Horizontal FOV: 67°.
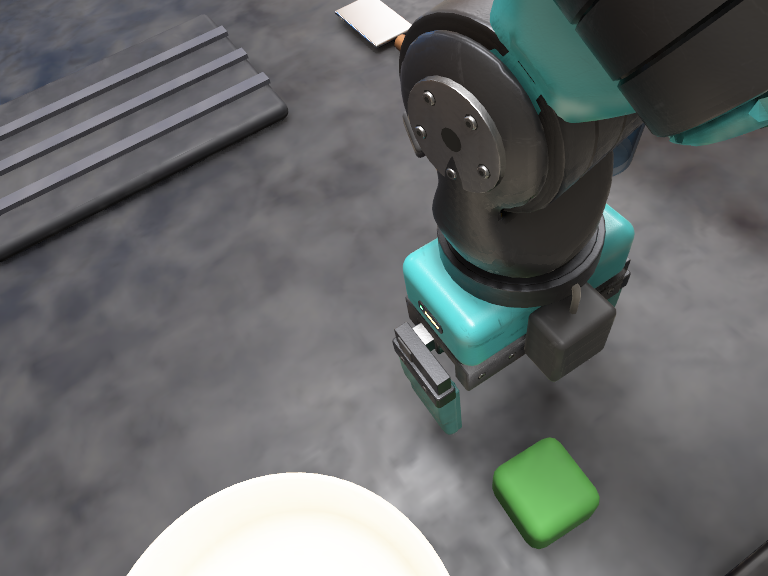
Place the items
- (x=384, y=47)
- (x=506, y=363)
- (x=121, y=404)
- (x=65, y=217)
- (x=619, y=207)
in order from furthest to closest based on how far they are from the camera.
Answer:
1. (x=384, y=47)
2. (x=65, y=217)
3. (x=619, y=207)
4. (x=121, y=404)
5. (x=506, y=363)

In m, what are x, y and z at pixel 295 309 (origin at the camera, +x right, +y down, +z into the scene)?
(-0.067, 0.016, 0.437)

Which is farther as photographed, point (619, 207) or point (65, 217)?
point (65, 217)

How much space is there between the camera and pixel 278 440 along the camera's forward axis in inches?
14.97

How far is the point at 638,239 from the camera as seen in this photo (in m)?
0.43

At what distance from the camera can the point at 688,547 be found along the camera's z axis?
313 millimetres

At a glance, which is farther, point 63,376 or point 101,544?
point 63,376

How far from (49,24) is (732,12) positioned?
85.5cm

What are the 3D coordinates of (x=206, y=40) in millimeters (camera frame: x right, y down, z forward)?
(-191, -267, 621)

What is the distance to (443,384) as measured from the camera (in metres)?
0.27

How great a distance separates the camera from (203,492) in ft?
1.21

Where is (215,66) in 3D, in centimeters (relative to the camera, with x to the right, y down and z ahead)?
(-17.3, -22.7, 59.1)

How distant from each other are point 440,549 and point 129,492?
20.3 cm

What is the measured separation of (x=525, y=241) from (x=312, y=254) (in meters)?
0.28

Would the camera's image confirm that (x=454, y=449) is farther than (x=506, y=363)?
Yes

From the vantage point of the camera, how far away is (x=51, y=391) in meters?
0.43

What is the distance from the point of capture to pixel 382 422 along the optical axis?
0.38 meters

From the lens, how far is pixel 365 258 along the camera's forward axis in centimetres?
45.5

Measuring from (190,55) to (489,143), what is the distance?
556 millimetres

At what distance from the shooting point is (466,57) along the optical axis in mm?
153

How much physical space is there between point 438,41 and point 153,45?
587 mm

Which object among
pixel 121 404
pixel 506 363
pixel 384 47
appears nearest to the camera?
pixel 506 363

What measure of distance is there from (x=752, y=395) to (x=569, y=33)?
31.3 centimetres
